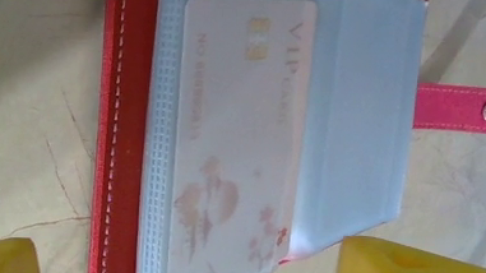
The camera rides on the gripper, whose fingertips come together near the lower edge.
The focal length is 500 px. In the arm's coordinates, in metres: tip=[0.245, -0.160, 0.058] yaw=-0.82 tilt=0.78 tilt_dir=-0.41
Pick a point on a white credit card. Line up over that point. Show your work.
White credit card: pixel (248, 46)
Going straight down, the gripper lands at: (73, 198)
Offset right in the image ≈ 0.046 m
Offset up in the image ≈ 0.035 m
Image right, in the arm's axes = (cos(yaw), sin(yaw)) = (cos(-0.82), sin(-0.82)) = (0.682, -0.731)
Image up, in the arm's axes = (-sin(yaw), cos(yaw)) = (0.731, 0.682)
Move = offset right × image right + offset up × image up = 0.046 × (0.682, -0.731) + 0.035 × (0.731, 0.682) = (0.057, -0.010) m
New position = tip + move = (0.245, -0.160) + (0.057, -0.010) = (0.302, -0.170) m
Length of the move = √(0.057² + (-0.010)²) = 0.058 m
Already lined up (within 0.02 m)? 0.058 ≥ 0.02, so no
